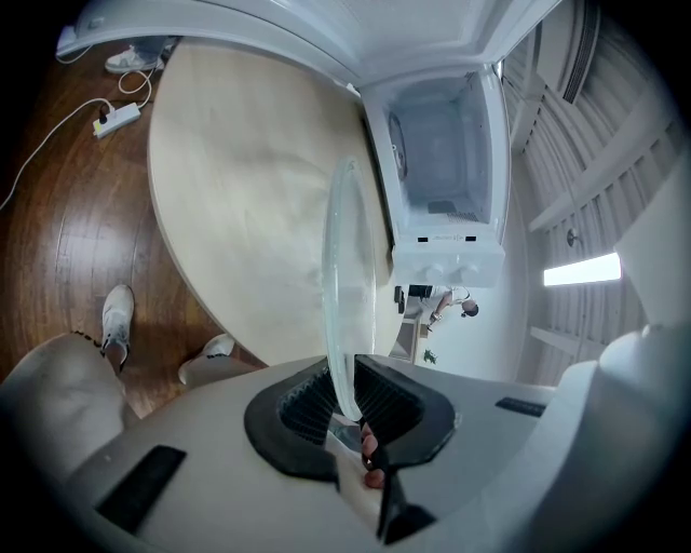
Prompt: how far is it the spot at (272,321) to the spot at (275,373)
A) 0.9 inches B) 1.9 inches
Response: B)

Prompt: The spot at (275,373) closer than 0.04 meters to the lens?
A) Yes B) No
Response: B)

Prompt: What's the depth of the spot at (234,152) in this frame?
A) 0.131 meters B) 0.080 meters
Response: B)

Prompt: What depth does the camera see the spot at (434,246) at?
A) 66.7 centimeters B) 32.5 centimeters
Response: B)

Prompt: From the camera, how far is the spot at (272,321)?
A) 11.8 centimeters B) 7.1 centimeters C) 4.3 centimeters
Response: A)

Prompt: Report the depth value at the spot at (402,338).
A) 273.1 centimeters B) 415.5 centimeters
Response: A)

